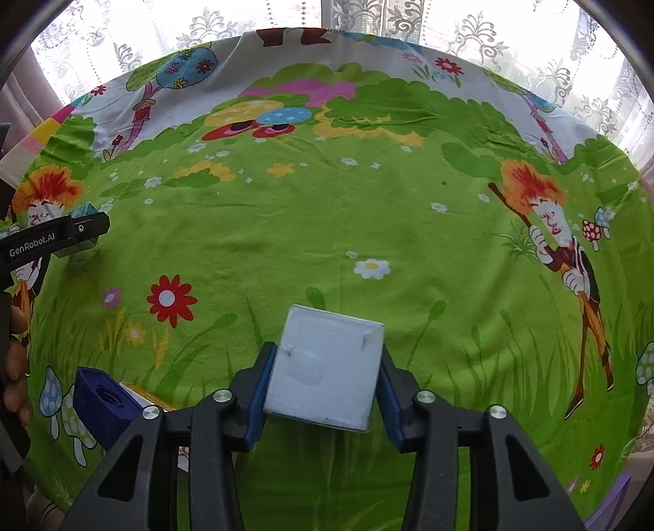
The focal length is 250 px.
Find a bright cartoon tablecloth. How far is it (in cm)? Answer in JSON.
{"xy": [327, 228], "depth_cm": 15.7}
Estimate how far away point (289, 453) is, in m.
0.11
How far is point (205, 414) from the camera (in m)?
0.07
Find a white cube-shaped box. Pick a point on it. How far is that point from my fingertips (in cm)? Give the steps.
Where the fingertips would meet: at (324, 352), depth ≈ 12.9 cm
White cube-shaped box: at (325, 367), depth ≈ 9.2 cm
Forward = object depth - fingertip depth = 9.2 - 12.9 = -3.7 cm
Right of the fingertips ≈ 0.0 cm
Down from the fingertips ≈ -0.4 cm
Straight-line distance = sqrt(forward^2 + right^2 + down^2) = sqrt((-3.7)^2 + 0.0^2 + (-0.4)^2) = 3.7 cm
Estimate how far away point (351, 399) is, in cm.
8.7
